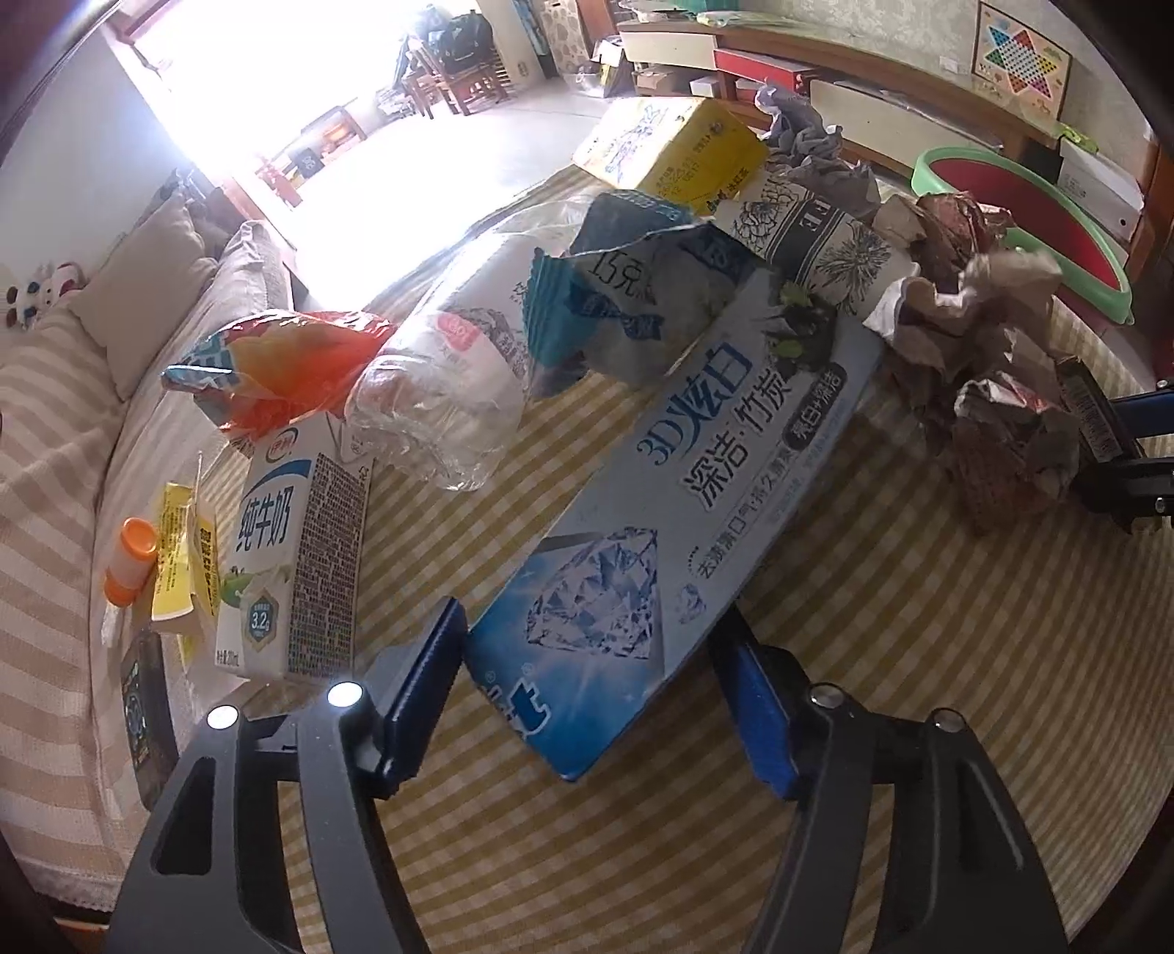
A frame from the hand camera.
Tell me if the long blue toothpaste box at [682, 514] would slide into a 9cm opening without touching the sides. yes
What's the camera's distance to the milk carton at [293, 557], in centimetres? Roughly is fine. ~14cm
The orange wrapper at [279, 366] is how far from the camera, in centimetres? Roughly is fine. ~16cm
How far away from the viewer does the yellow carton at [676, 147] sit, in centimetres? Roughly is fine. ~13cm
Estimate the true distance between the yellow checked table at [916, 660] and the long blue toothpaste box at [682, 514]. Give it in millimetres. ~91mm
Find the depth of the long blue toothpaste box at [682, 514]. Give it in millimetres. ~102mm
